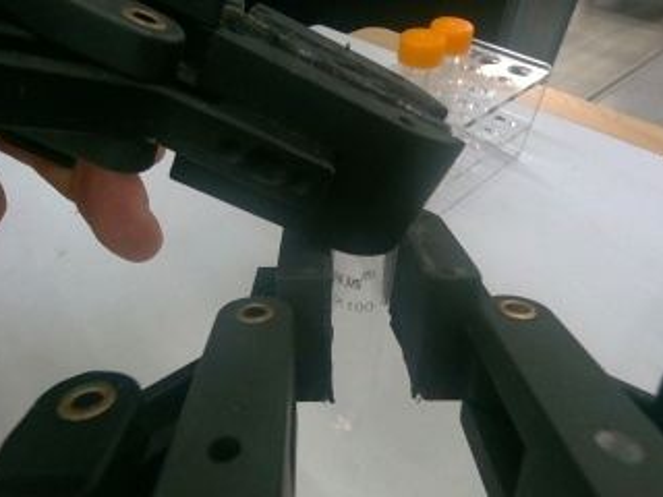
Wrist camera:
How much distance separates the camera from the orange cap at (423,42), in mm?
201mm

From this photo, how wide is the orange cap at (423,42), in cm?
2.0cm

